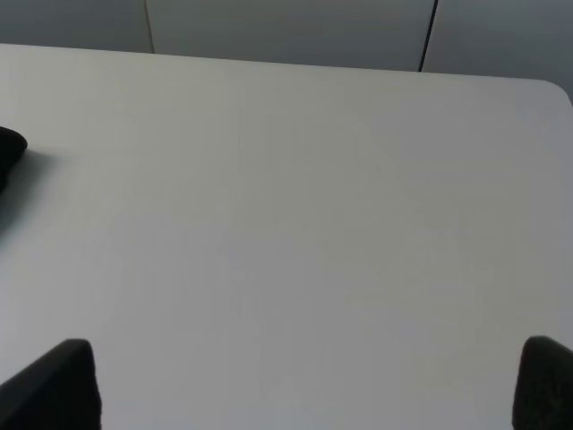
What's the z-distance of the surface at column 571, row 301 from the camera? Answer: Somewhere near 17.2 inches.
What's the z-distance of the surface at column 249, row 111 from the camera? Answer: Somewhere near 23.2 inches.
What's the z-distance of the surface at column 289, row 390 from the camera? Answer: Somewhere near 15.1 inches.
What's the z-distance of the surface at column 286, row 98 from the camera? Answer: Somewhere near 23.9 inches.
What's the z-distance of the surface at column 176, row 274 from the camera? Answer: Somewhere near 17.5 inches.
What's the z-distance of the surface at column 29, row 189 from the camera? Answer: Somewhere near 19.9 inches.
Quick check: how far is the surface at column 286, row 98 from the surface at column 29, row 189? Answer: Roughly 11.0 inches in a straight line.
